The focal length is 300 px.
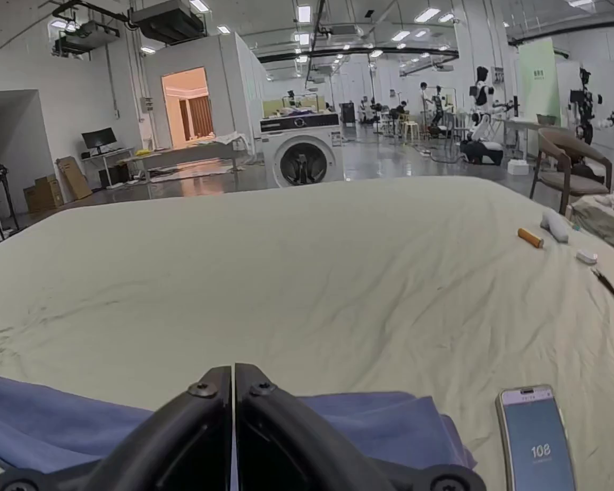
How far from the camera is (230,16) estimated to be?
717.4cm

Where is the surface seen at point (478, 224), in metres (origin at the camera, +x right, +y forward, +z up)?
(0.424, 0.679, 0.046)

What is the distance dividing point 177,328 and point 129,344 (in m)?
0.07

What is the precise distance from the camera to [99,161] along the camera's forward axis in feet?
16.62

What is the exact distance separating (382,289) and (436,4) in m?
9.18

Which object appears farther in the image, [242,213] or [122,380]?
[242,213]

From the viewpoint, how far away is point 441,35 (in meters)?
7.23

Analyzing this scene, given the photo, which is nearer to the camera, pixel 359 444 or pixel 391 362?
pixel 359 444

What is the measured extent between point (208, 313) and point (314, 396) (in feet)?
0.72

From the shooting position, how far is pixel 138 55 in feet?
17.70

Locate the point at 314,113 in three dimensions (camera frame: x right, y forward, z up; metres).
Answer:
(0.083, 2.070, 0.947)

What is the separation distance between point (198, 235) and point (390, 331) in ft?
1.77

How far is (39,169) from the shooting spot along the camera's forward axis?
3.99 meters

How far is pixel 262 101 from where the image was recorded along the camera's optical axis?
732.3 centimetres

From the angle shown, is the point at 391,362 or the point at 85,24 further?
the point at 85,24

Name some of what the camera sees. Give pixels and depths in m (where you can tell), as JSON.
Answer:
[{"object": "phone", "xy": [537, 458]}, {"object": "shirt", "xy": [36, 413], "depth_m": 0.216}, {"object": "orange cylinder", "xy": [528, 235]}]

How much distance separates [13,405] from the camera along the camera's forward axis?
0.21 meters

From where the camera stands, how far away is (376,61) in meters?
7.37
